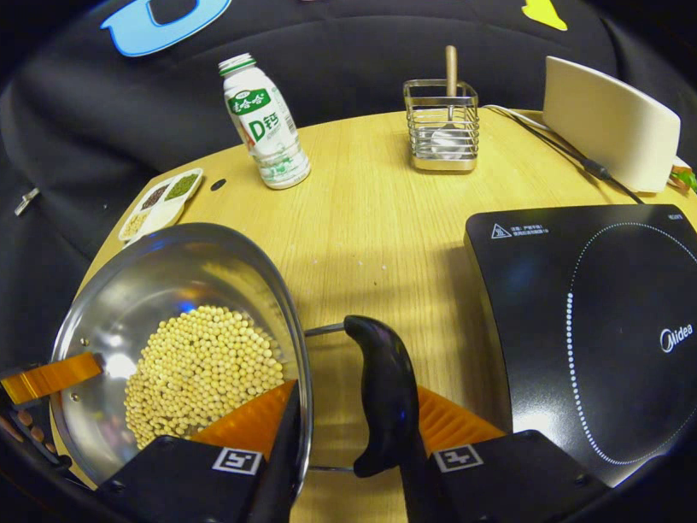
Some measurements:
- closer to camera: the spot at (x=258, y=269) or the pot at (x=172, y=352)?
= spot at (x=258, y=269)
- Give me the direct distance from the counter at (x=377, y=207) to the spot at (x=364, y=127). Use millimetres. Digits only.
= 231
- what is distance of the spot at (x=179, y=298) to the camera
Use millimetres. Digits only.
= 219
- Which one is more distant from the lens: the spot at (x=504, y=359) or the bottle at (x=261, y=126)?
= bottle at (x=261, y=126)
